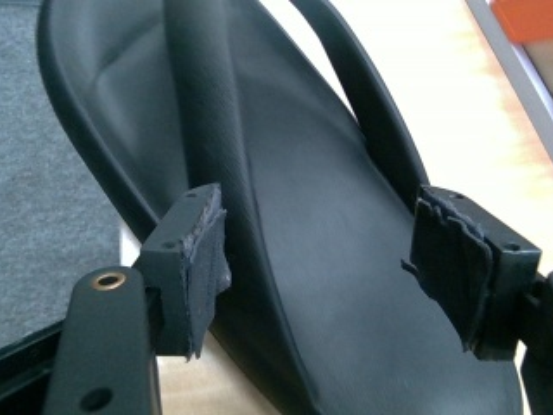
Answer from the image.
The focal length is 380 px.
Weighing pixel (204,123) against pixel (457,279) for camera distance, the nearer is pixel (457,279).
Along the optical axis, pixel (533,16) lies beyond pixel (325,101) by 38 mm.
By my estimate, pixel (64,230) is 785 mm from the camera.
Pixel (534,120) has a depth from the camera of 237 mm.
In this image, the depth of pixel (427,246) is roughly 98 mm.
A straight line from pixel (325,101) to pixel (427,246) would be 115 mm long.
